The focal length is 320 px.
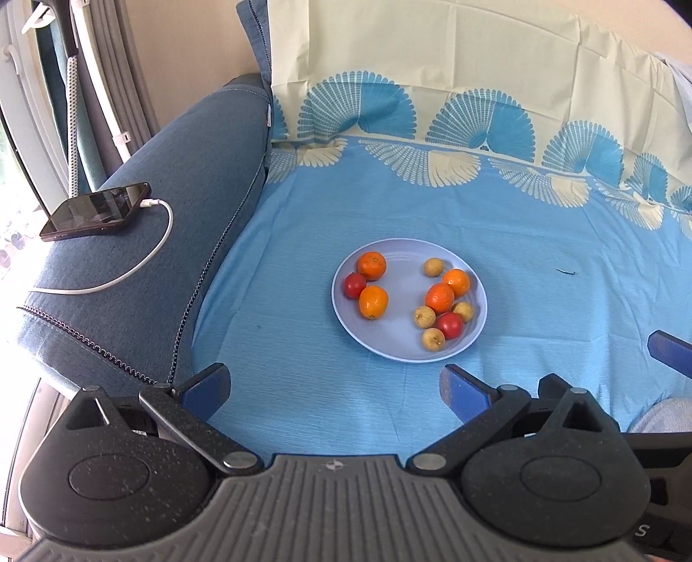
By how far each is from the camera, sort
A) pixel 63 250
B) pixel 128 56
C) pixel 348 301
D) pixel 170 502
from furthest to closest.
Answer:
pixel 128 56 > pixel 348 301 > pixel 63 250 > pixel 170 502

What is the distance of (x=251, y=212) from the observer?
1.748ft

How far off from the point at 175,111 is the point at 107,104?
0.325 metres

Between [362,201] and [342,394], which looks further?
[362,201]

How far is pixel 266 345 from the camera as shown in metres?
0.371

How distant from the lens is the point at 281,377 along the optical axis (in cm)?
34.6

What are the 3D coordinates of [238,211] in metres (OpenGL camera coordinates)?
(-0.161, 0.126, -0.493)

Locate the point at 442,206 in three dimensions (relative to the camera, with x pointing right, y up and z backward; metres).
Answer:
(0.184, 0.146, -0.532)

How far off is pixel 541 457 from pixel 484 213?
54.4cm

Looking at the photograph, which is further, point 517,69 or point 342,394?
point 517,69

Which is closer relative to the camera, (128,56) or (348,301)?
(348,301)

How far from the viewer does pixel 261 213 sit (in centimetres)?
50.9

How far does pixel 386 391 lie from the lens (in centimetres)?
33.2

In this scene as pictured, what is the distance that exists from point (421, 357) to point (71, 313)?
36.6 centimetres

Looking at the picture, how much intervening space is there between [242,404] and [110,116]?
74.3 cm

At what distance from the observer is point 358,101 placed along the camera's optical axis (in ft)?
1.946

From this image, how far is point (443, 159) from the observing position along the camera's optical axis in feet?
1.983

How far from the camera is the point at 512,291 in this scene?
413 mm

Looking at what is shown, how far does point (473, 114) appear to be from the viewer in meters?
0.589

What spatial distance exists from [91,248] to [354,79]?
577 millimetres

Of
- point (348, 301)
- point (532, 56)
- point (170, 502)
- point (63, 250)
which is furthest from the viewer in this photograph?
point (532, 56)

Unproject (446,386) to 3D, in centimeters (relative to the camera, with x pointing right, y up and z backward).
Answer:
(4.8, -4.3, -13.2)

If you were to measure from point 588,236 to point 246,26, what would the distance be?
0.854m
